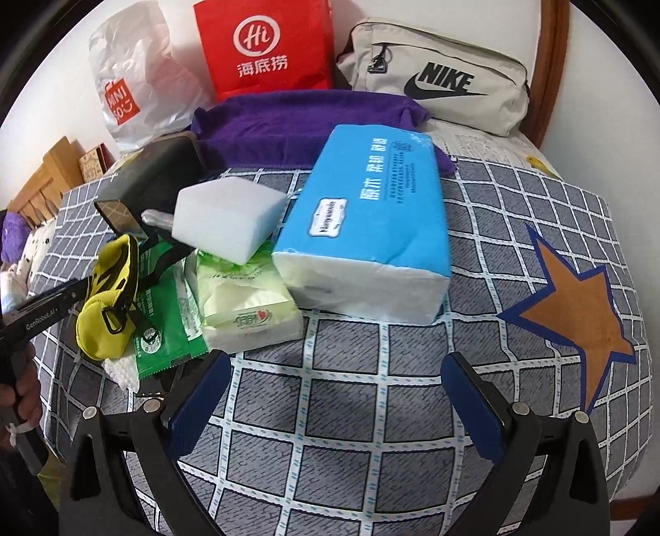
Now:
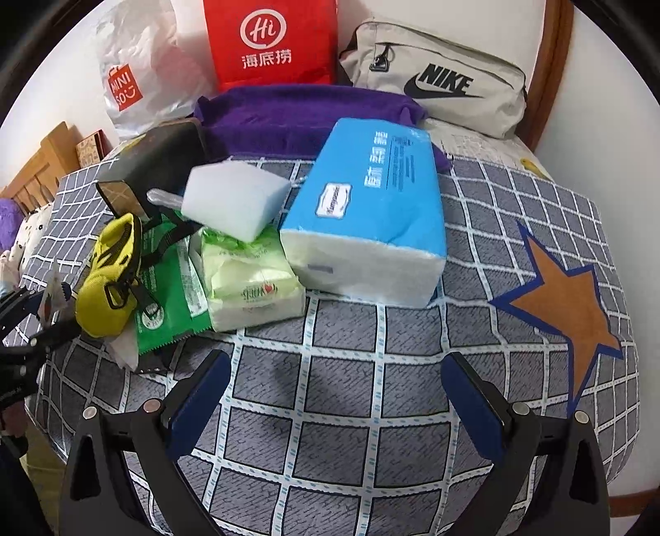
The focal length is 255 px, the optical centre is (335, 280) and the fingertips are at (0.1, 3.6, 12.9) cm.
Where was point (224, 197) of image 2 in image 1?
[213, 218]
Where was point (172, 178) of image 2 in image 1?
[171, 194]
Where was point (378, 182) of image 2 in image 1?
[376, 194]
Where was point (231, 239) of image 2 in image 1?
[225, 260]
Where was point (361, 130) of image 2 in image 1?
[359, 137]
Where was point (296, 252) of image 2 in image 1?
[291, 274]
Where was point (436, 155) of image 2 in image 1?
[439, 158]
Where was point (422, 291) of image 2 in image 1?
[427, 309]
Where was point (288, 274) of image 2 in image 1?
[283, 297]
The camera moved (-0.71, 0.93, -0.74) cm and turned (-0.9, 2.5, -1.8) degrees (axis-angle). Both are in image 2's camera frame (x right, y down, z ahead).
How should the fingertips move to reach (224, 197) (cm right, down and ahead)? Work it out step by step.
In image 1: (213, 218)
Lens distortion: significant, but it mostly cancels in the depth
Without the rotation = (213, 218) rotated by (0.9, -2.5, 1.8) degrees = (201, 208)
Disparity in x = 201 − 224 = -23 px
Pixels from centre = 201 − 335 = -134 px
Depth = (focal length × move right − pixels from centre × move ahead) ÷ disparity = (255 × (-0.71) − (-134) × (-0.74)) ÷ (-23) = (-181.05 − 99.16) ÷ (-23) = -280.21 ÷ (-23) = 12.2 cm
Right of the camera ≈ -5.9 cm
Down from the camera ≈ -4.5 cm
From the fingertips = (right, down, depth) − fingertips = (-5.9, -4.5, 12.2) − (0.1, 3.6, 12.9) = (-6.0, -8.1, -0.7) cm
Between the fingers? no
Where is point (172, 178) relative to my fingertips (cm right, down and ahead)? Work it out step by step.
In image 1: (171, 194)
Lens distortion: significant, but it mostly cancels in the depth
Without the rotation = (171, 194) rotated by (0.9, -2.5, 1.8) degrees = (157, 181)
Disparity in x = 157 − 172 = -15 px
Pixels from centre = 157 − 335 = -178 px
Depth = (focal length × move right − pixels from centre × move ahead) ÷ disparity = (255 × (-0.71) − (-178) × (-0.74)) ÷ (-15) = (-181.05 − 131.72) ÷ (-15) = -312.77 ÷ (-15) = 20.9 cm
Right of the camera ≈ -16.9 cm
Down from the camera ≈ -10.6 cm
From the fingertips = (right, down, depth) − fingertips = (-16.9, -10.6, 20.9) − (0.1, 3.6, 12.9) = (-17.0, -14.2, 8.0) cm
Between the fingers? no
